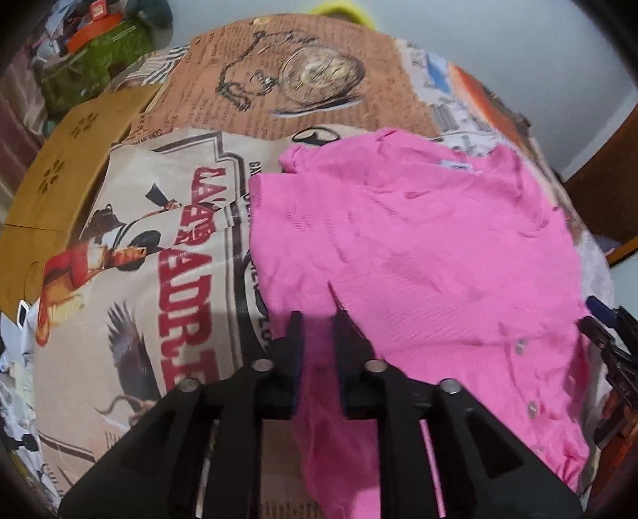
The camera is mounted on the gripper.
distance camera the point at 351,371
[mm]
Depth: 80 mm.
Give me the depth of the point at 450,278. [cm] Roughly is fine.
The point at 450,278 sits about 13 cm away.
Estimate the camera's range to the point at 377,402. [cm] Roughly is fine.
About 7 cm.
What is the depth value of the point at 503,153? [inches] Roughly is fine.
I'd estimate 8 in.
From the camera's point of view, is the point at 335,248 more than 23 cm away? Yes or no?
no
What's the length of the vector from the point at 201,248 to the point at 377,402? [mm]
Close to 140 mm.
